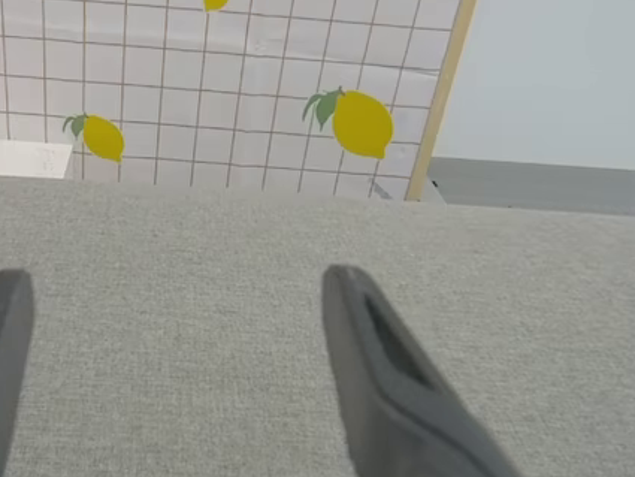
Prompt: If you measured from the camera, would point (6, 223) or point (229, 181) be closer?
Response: point (6, 223)

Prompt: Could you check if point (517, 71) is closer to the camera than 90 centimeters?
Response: no

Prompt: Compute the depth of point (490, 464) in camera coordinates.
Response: 7.8 centimeters

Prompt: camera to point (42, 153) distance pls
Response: 88.8 centimeters

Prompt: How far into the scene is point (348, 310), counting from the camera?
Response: 9.9 centimeters

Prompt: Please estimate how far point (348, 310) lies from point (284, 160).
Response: 88.3 centimeters

